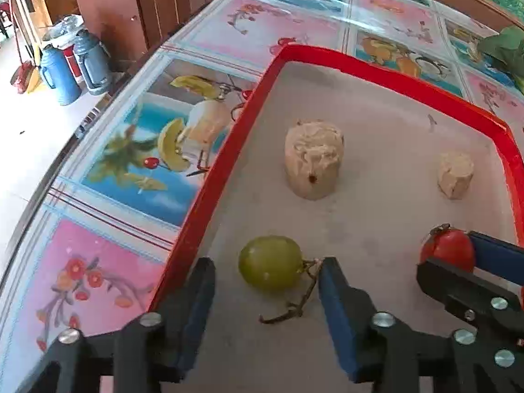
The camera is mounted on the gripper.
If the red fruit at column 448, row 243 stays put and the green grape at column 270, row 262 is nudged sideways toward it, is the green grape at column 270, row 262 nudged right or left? right
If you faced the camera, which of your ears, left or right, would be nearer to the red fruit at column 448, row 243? left
